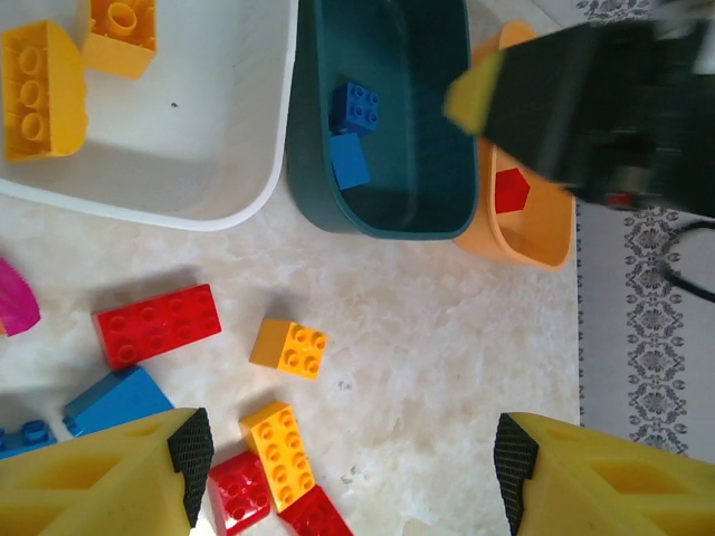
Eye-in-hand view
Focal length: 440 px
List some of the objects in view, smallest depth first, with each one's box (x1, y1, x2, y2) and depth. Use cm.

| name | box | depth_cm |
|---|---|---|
| blue toy brick | [0, 420, 57, 460] | 20.2 |
| orange toy brick | [2, 21, 87, 162] | 20.7 |
| orange toy brick | [77, 0, 156, 79] | 22.1 |
| blue toy brick | [64, 366, 173, 437] | 22.3 |
| red toy brick | [95, 284, 221, 371] | 23.9 |
| red toy brick | [209, 451, 270, 536] | 27.4 |
| orange toy brick | [249, 319, 327, 380] | 27.7 |
| white plastic bin | [0, 0, 298, 231] | 28.4 |
| orange toy brick | [240, 401, 315, 513] | 28.7 |
| blue toy brick | [330, 133, 370, 190] | 32.5 |
| blue toy brick | [331, 82, 380, 134] | 34.4 |
| dark green plastic bin | [287, 0, 478, 240] | 40.8 |
| orange plastic bin | [455, 20, 575, 271] | 50.3 |

